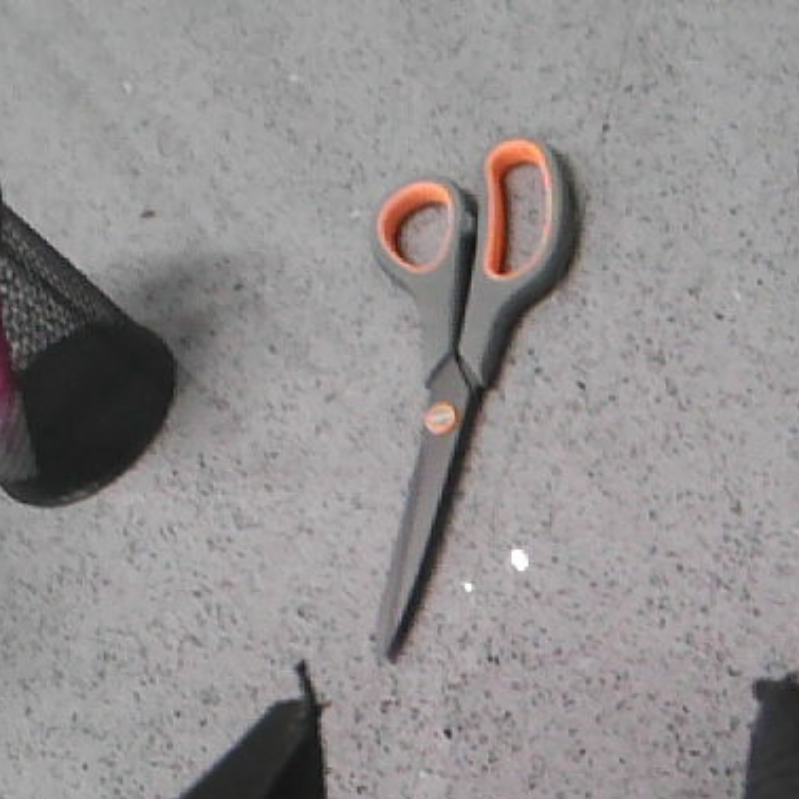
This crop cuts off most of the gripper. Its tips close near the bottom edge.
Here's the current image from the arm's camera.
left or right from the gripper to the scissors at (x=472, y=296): left
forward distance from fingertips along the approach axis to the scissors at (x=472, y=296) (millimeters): 260
